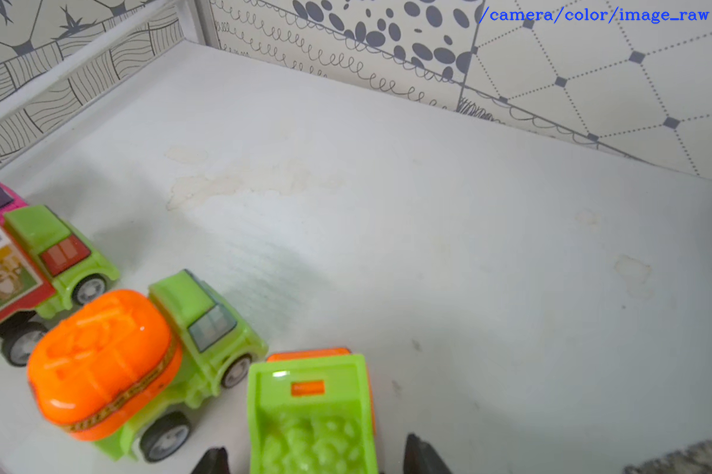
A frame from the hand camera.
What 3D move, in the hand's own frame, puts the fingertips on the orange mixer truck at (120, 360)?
left by 1.7 in, up by 1.1 in, forward by 0.2 in
